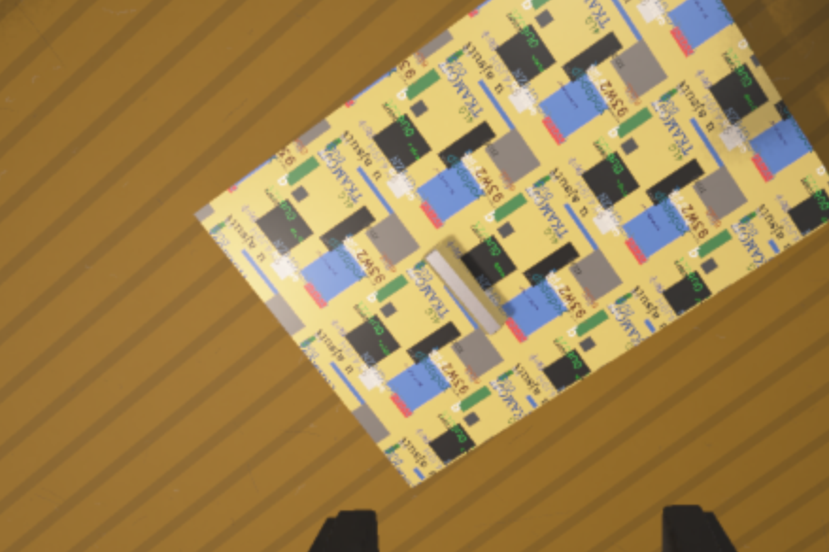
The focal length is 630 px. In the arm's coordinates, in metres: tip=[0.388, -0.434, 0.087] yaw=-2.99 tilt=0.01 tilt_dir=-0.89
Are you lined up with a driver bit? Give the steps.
Driver bit: at (463, 288)
Spot straight below the gripper: (516, 292)
Offset right in the image ≈ -0.017 m
Offset up in the image ≈ 0.005 m
Image right, in the arm's axes = (cos(yaw), sin(yaw)) = (cos(-2.99), sin(-2.99)) = (-0.989, -0.151)
Image up, in the arm's axes = (-sin(yaw), cos(yaw)) = (0.151, -0.989)
Move = offset right × image right + offset up × image up = -0.017 × (-0.989, -0.151) + 0.005 × (0.151, -0.989) = (0.018, -0.002) m
New position = tip + move = (0.388, -0.434) + (0.018, -0.002) = (0.406, -0.436) m
Distance to move = √(0.018² + (-0.002)²) = 0.018 m
Lined up (within 0.02 m)? 0.018 < 0.02, so yes
